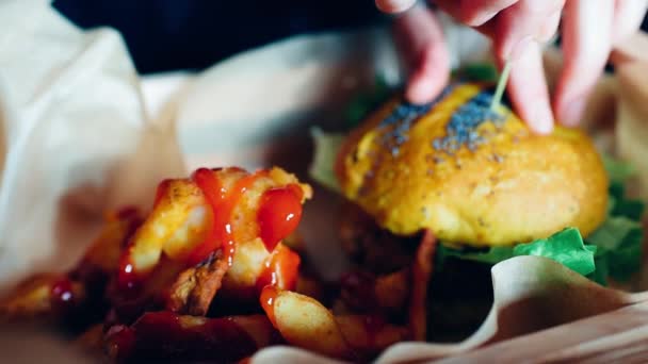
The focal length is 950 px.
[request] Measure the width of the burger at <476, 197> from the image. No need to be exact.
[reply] The estimated width of the burger at <476, 197> is 12 cm.
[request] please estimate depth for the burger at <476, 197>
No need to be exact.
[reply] Along the camera's viewing axis, the burger at <476, 197> is 33 cm out.
